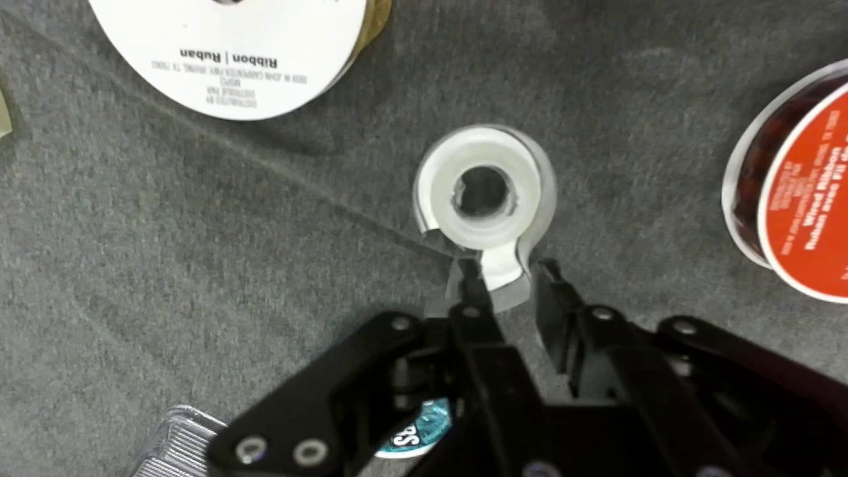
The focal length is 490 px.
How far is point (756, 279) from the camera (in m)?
0.239
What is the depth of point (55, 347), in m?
0.263
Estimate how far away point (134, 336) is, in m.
0.260
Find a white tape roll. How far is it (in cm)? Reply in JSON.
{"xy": [491, 231], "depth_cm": 21.1}
